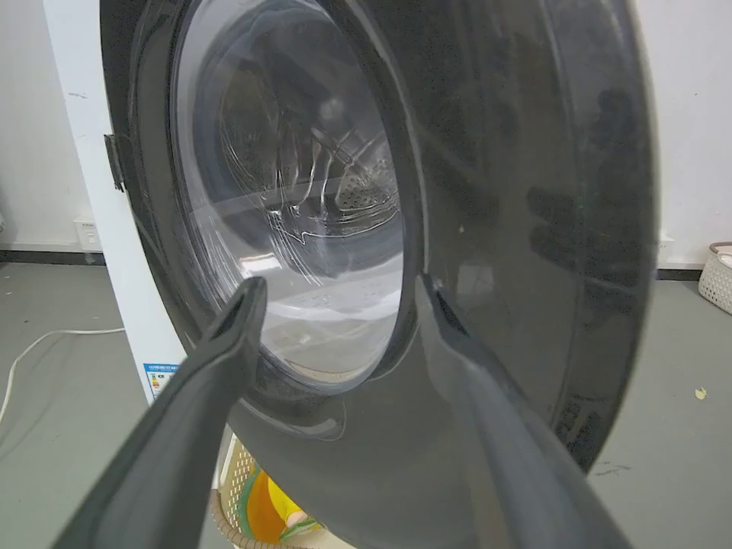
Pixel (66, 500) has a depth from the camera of 0.522 m.
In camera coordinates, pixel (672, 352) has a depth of 0.918 m.
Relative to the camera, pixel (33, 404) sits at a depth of 0.660 m.
